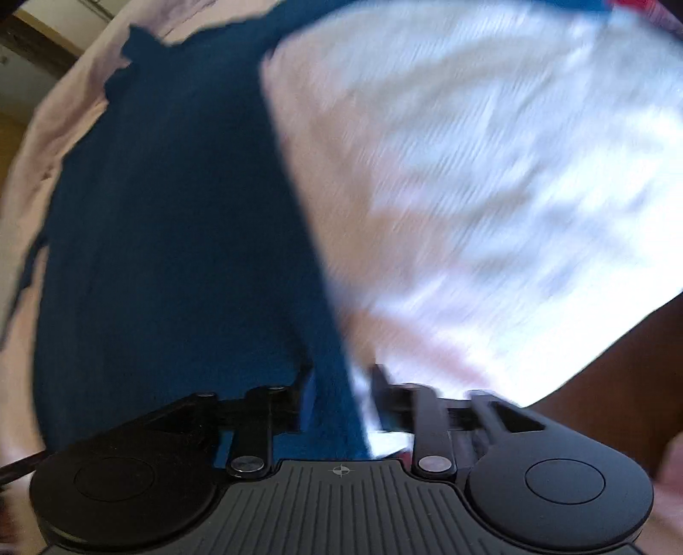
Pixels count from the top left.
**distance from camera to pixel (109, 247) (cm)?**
~26.9 centimeters

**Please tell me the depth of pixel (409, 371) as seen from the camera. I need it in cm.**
~16.5 centimeters

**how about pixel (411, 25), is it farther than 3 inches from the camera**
yes

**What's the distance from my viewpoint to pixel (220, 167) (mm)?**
~234 millimeters

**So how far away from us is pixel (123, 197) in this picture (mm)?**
~280 millimeters

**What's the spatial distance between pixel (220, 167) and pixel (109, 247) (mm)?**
~162 millimeters

